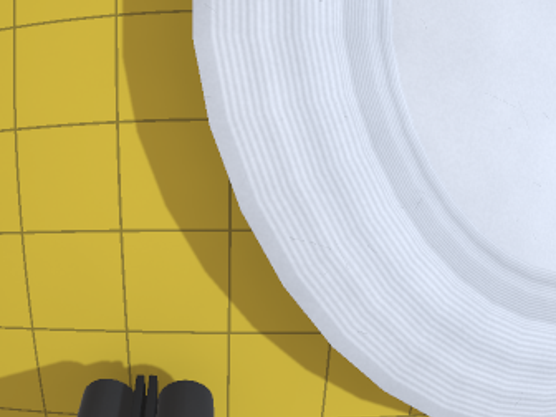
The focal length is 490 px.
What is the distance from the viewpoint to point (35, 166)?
0.329 ft

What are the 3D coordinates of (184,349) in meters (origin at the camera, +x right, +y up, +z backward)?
(-0.022, -0.033, -0.110)

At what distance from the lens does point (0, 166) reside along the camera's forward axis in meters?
0.10

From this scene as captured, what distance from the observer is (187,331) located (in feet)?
0.36

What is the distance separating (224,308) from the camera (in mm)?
109

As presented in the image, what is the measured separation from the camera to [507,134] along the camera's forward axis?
106mm

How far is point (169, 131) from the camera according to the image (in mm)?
102

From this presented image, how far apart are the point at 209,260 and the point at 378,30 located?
6.2 centimetres

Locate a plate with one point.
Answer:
(495, 131)

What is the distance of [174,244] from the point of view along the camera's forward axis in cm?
10.6

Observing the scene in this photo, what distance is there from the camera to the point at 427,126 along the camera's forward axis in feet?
0.34

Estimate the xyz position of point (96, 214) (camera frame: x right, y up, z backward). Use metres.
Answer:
(-0.040, -0.001, -0.103)
